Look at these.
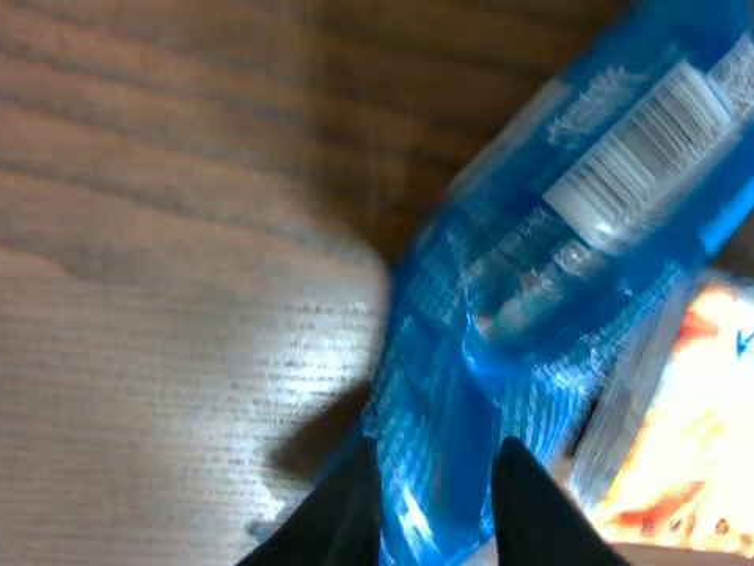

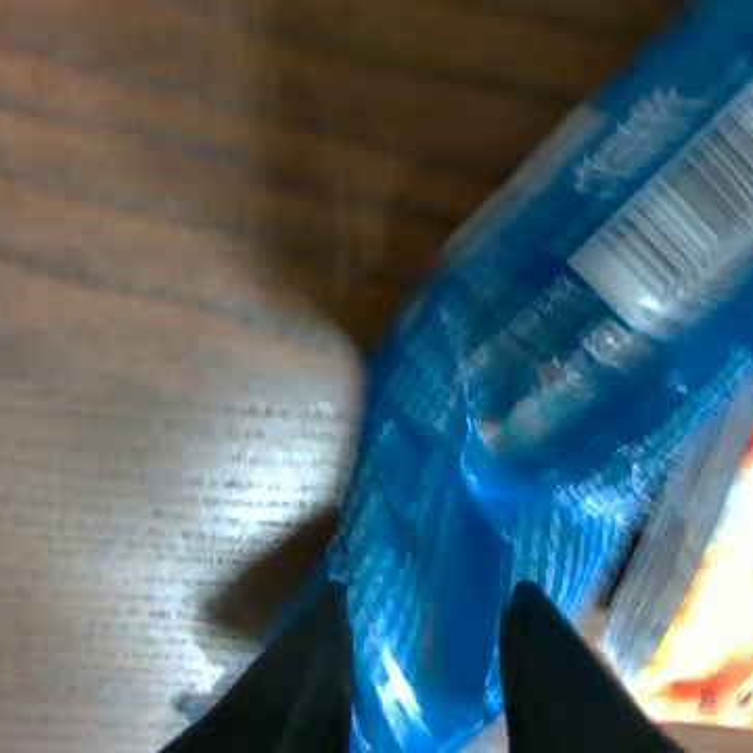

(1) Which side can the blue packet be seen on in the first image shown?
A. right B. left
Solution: A
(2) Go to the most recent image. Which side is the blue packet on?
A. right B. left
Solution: A
